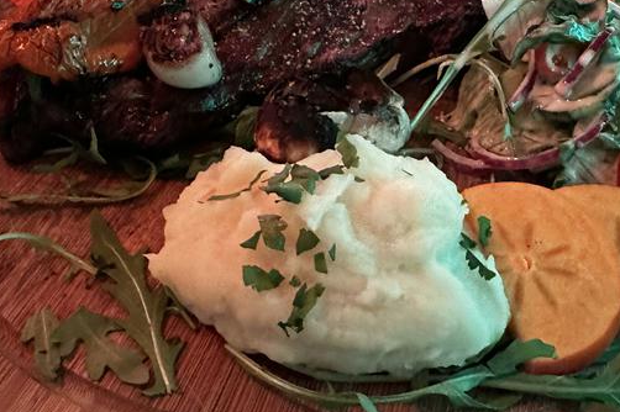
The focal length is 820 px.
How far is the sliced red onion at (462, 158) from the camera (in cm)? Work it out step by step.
Edges: (432, 141), (491, 169)
Actual span ≈ 3.3 cm
Apparent span = √((491 − 432)² + (169 − 141)²) = 65 px
Distance from the camera = focal length × actual span / apparent span = 820 × 3.3 / 65 = 41.6 cm
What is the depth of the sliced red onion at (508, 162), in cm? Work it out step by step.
Edges: (469, 149), (561, 158)
Actual span ≈ 4.6 cm
Apparent span = √((561 − 469)² + (158 − 149)²) = 92 px
Distance from the camera = focal length × actual span / apparent span = 820 × 4.6 / 92 = 41.0 cm
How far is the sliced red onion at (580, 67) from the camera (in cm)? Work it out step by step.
Edges: (612, 29), (559, 94)
Actual span ≈ 4.3 cm
Apparent span = √((612 − 559)² + (94 − 29)²) = 84 px
Distance from the camera = focal length × actual span / apparent span = 820 × 4.3 / 84 = 42.0 cm
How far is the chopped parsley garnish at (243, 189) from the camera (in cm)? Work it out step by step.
Edges: (207, 201), (267, 171)
Actual span ≈ 2.7 cm
Apparent span = √((267 − 207)² + (201 − 171)²) = 67 px
Distance from the camera = focal length × actual span / apparent span = 820 × 2.7 / 67 = 33.0 cm
